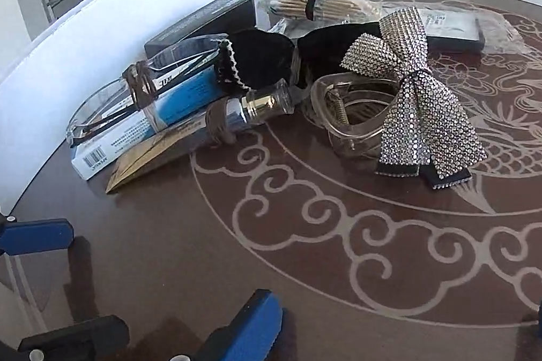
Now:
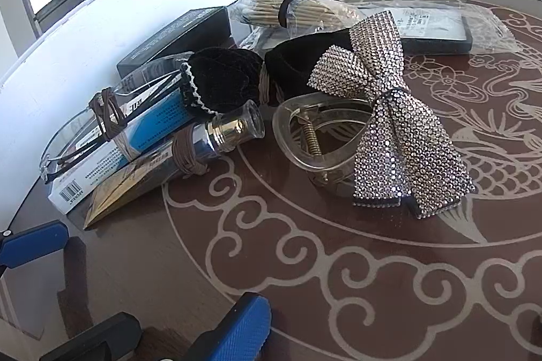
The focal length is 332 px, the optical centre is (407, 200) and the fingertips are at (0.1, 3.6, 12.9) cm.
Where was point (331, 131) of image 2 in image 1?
[353, 111]
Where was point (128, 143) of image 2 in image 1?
[157, 114]
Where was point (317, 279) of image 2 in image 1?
[339, 237]
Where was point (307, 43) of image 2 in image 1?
[339, 31]
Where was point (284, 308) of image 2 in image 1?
[307, 262]
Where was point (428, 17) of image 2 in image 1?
[444, 19]
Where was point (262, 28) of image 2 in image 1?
[288, 20]
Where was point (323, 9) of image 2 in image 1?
[349, 4]
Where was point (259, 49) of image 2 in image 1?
[288, 37]
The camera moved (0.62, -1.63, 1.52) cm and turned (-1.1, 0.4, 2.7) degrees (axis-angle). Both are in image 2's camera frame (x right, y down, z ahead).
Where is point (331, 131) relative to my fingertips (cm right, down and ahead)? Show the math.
In image 1: (353, 111)
Lens distortion: small
Without the rotation = (353, 111) rotated by (1.1, -0.4, -2.7) degrees = (346, 107)
Disparity in y = 107 - 131 = -24 px
Pixels from centre = 107 - 200 = -93 px
Depth = (focal length * move down - pixels from centre * move ahead) / disparity = (332 * (-1.63) - (-93) * 1.52) / (-24) = (-541.16 - (-141.36)) / (-24) = -399.8 / (-24) = 16.7 cm
Right of the camera ≈ -4.0 cm
Down from the camera ≈ -3.6 cm
Offset = (right, down, depth) - fingertips = (-4.0, -3.6, 16.7) - (0.1, 3.6, 12.9) = (-4.1, -7.2, 3.8) cm
Between the fingers? no
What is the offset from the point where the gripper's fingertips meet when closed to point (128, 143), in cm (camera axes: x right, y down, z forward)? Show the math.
In image 1: (157, 114)
Lens distortion: too large to triangulate
Depth by eye ≈ 14.1 cm
Right of the camera ≈ -16.4 cm
Down from the camera ≈ -3.4 cm
Offset = (right, down, depth) - fingertips = (-16.4, -3.4, 14.1) - (0.1, 3.6, 12.9) = (-16.5, -7.0, 1.2) cm
Between the fingers? no
